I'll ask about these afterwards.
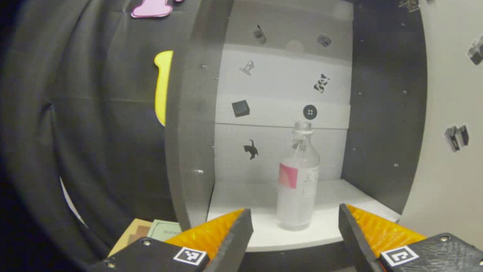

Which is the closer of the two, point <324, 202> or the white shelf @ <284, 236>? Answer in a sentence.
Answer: I'd say the white shelf @ <284, 236>.
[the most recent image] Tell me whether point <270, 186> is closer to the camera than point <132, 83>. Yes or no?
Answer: Yes.
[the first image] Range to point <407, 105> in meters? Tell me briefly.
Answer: Roughly 0.264 metres from the viewpoint.
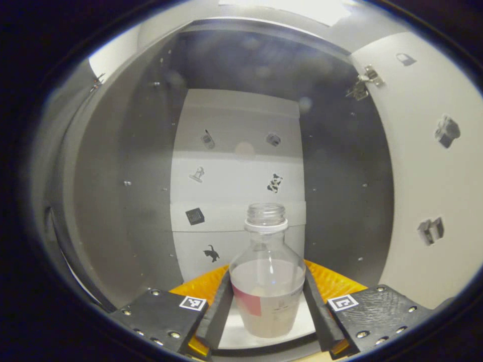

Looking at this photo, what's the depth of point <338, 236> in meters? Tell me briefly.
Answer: Somewhere near 0.294 metres.
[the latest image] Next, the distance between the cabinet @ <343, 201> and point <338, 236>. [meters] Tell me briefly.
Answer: 0.093 metres or so.
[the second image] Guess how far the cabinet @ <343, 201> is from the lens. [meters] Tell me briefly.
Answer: 0.288 metres.
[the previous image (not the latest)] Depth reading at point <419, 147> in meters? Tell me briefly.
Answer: Maybe 0.234 metres.
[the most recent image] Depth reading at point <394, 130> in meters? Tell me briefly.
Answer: Depth: 0.151 metres.
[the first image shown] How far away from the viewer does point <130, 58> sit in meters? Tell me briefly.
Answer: Estimated at 0.609 metres.
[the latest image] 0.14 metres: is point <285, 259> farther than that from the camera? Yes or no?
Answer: No.
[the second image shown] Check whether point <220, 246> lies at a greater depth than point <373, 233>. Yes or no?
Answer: Yes.
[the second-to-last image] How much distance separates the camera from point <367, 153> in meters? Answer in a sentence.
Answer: I'd estimate 0.397 metres.
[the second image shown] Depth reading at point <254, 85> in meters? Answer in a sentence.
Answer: I'd say 0.392 metres.
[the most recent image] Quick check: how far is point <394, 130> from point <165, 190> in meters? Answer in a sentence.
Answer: It's about 0.466 metres.
